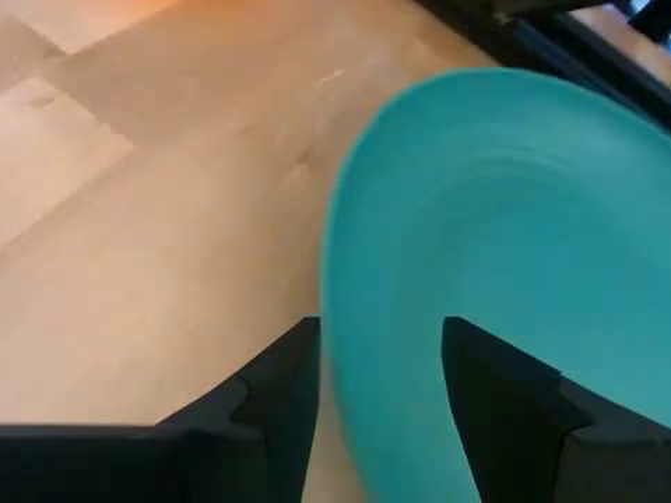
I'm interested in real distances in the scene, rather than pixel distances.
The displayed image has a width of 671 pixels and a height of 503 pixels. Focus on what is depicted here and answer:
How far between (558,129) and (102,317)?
0.715 ft

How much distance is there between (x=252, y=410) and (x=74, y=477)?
0.091 ft

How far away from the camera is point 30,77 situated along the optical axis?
168 mm

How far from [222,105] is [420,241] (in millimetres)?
101

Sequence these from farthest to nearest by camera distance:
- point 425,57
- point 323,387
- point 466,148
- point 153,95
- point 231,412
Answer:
point 425,57, point 466,148, point 153,95, point 323,387, point 231,412

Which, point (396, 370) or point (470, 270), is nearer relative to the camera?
point (396, 370)

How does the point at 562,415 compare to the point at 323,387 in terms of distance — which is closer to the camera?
the point at 562,415

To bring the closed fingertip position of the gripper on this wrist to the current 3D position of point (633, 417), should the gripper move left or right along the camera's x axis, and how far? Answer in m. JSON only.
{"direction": "right", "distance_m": 0.031}

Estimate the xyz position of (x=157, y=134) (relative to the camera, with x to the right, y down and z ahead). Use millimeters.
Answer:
(-69, -45, 175)

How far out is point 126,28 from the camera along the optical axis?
0.641ft

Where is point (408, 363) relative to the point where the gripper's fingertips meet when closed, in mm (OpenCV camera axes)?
(15, 19, 46)

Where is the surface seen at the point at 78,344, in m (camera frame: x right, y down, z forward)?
(-0.075, 0.027, 0.132)

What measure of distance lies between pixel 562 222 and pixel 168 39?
0.656ft

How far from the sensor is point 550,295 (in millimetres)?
194

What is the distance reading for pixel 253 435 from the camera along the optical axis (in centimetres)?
5.3

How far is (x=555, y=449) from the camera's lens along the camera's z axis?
0.196 feet

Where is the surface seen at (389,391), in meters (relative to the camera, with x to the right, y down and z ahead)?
(0.018, 0.046, 0.147)

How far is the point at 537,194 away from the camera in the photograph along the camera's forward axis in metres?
0.215

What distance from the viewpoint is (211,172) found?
0.176 metres

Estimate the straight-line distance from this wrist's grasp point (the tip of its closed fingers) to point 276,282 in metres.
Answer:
0.063

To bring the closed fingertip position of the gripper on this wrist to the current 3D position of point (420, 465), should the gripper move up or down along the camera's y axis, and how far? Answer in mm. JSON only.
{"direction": "down", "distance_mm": 47}

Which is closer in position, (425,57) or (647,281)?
(647,281)

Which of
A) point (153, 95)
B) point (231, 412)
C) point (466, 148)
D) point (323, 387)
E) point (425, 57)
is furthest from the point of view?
point (425, 57)

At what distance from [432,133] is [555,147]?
7.2cm

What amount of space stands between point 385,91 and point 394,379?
0.151 meters

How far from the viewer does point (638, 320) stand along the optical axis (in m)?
0.202

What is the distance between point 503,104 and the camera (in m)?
0.216
